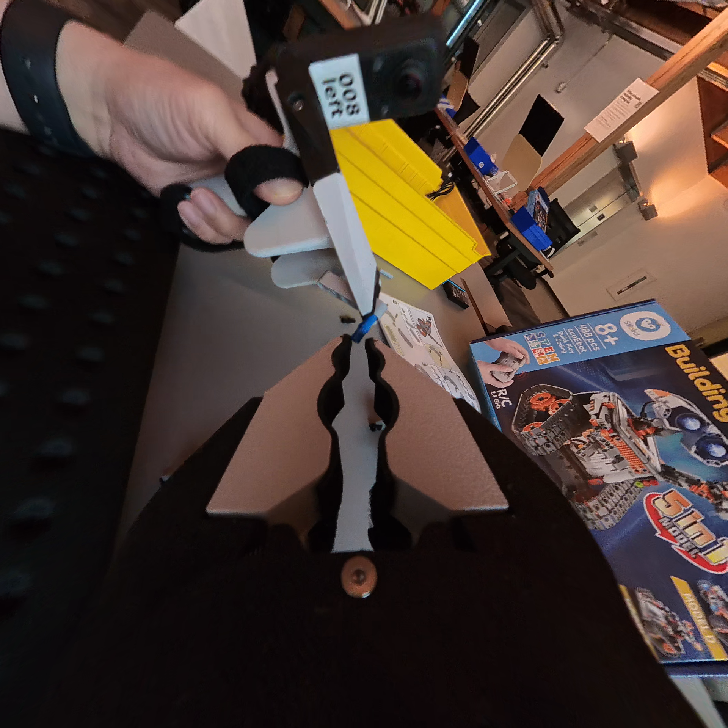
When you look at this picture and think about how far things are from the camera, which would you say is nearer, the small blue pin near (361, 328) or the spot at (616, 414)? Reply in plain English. The small blue pin near (361, 328), by the look of it.
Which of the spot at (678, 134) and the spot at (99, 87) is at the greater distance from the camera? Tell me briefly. The spot at (678, 134), I'd say.
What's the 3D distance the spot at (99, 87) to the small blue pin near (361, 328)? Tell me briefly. Best guess: 17.9 centimeters.
